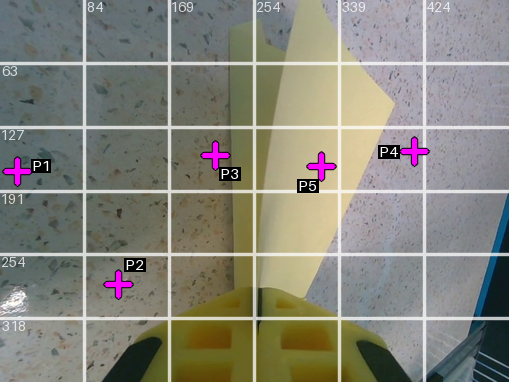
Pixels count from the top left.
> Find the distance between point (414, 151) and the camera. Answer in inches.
10 in.
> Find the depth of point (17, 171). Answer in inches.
4 in.
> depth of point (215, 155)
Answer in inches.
5 in.
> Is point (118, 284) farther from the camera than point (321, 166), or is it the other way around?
Point (321, 166).
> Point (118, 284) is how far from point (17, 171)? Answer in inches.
2 in.
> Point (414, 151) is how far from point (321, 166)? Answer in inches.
5 in.
